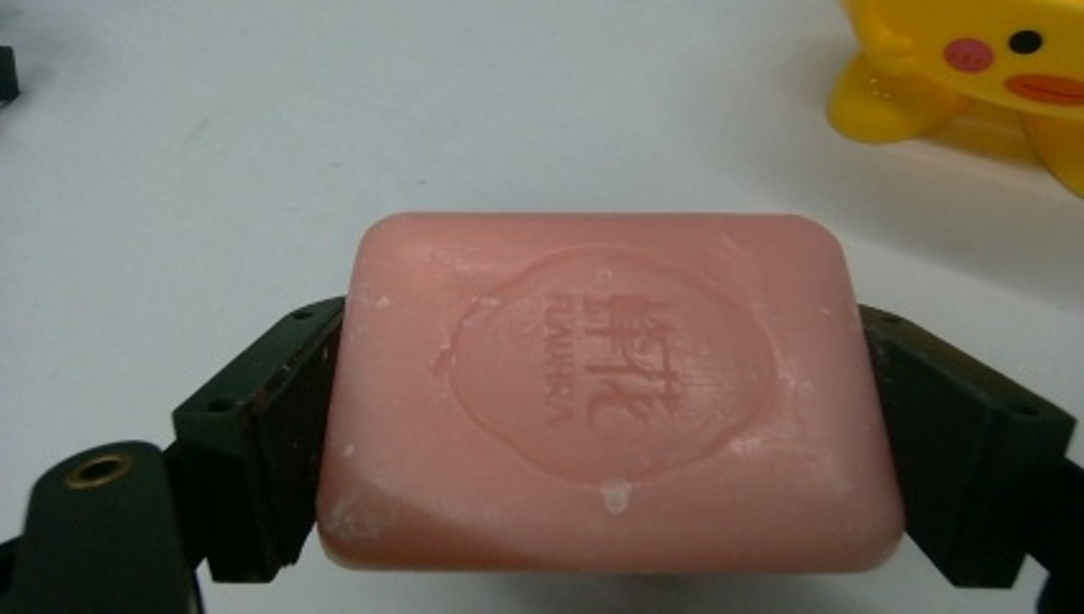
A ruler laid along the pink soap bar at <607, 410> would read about 7.6cm.
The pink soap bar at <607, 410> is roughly 5.0cm across.
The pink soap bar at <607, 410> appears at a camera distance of 7.3cm.
